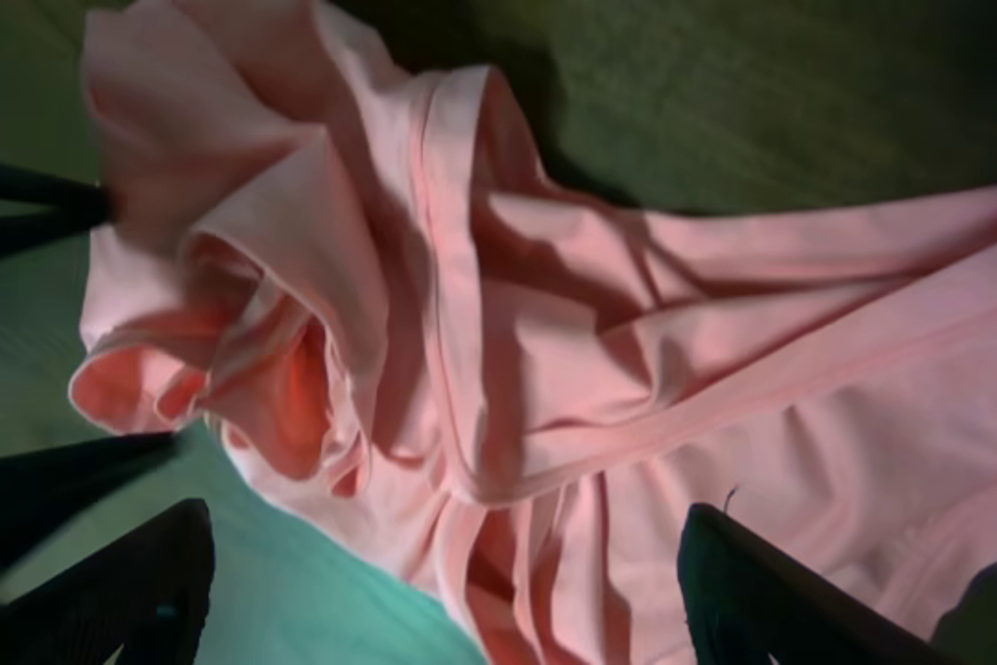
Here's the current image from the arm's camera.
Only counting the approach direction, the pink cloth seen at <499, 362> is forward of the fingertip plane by 116 mm.
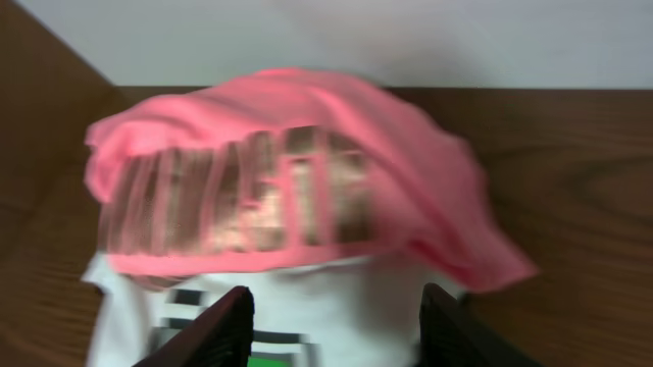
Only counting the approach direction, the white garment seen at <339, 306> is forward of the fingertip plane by 69 mm.
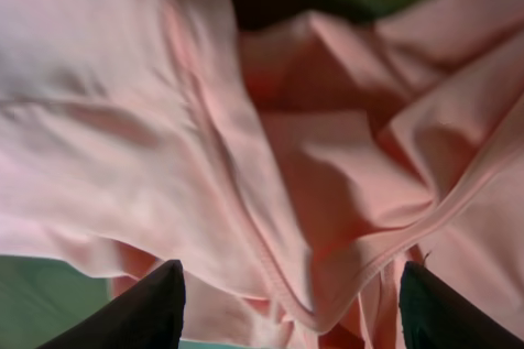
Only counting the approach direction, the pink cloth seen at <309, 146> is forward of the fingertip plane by 46 mm.
